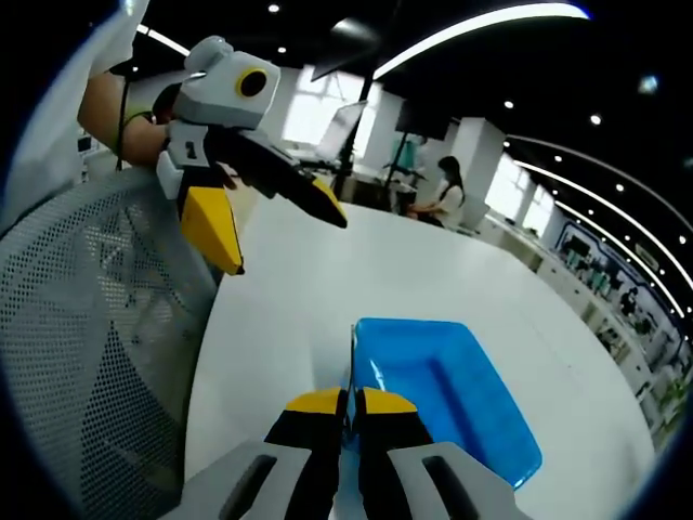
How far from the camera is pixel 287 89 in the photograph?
2848 mm

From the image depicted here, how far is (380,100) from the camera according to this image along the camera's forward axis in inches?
126.54

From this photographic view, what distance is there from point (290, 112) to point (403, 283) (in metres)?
4.08

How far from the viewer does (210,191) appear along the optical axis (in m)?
0.09

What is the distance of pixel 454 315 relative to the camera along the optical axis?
12.76 inches

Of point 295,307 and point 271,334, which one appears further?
point 295,307

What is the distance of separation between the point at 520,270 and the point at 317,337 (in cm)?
91.7

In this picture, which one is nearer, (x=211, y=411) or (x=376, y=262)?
(x=211, y=411)

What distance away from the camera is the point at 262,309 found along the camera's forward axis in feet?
0.75

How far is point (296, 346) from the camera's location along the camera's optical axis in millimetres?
202

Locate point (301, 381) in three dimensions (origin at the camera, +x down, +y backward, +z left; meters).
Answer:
(0.087, -0.172, 0.039)

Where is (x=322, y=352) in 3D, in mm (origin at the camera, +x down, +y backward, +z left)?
(71, -205, 25)

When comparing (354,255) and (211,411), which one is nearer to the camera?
(211,411)

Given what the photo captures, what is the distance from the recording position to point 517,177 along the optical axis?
401.1 cm

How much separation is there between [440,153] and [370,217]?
4.23 meters

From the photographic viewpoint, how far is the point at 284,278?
284 millimetres

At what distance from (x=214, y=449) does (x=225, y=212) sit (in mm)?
148
